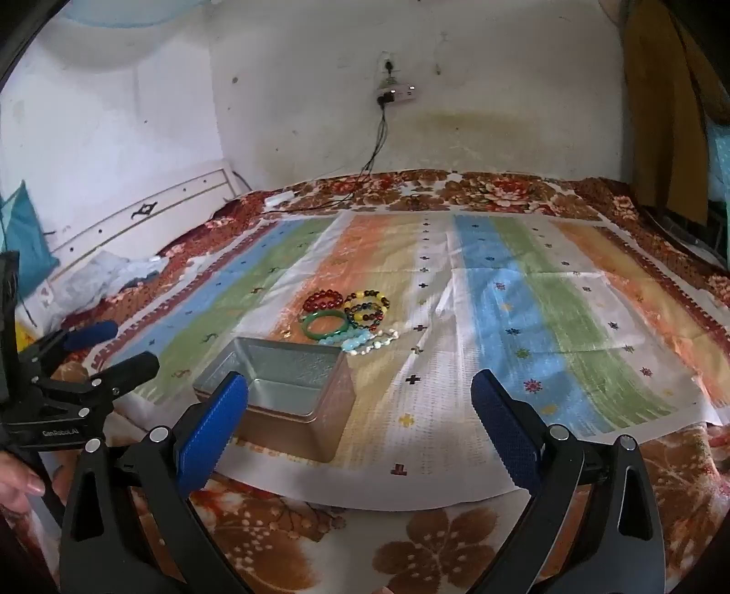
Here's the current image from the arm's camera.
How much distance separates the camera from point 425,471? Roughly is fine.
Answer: 20cm.
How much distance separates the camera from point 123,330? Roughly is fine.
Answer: 44cm.
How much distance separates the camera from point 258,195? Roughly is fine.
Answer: 126cm.
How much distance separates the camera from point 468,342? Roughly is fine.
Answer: 35cm.
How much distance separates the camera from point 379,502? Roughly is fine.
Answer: 18cm.
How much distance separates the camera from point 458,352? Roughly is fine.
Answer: 34cm.
